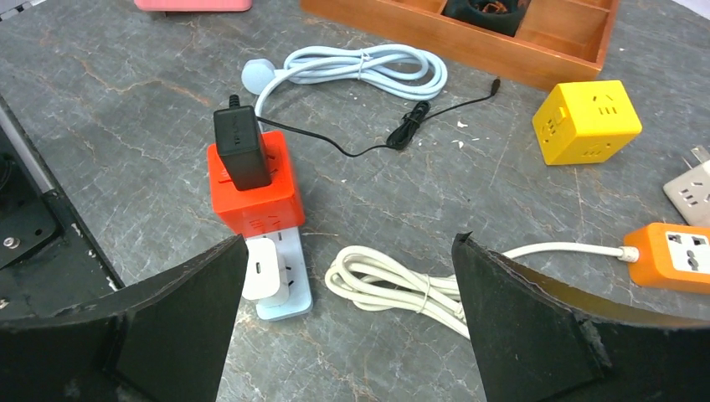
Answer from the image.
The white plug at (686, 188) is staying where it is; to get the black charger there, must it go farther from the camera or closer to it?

Farther.

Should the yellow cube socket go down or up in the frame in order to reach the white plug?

Down.

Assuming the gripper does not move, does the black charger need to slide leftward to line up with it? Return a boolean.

False

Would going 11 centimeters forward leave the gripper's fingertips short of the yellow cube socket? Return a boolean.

True

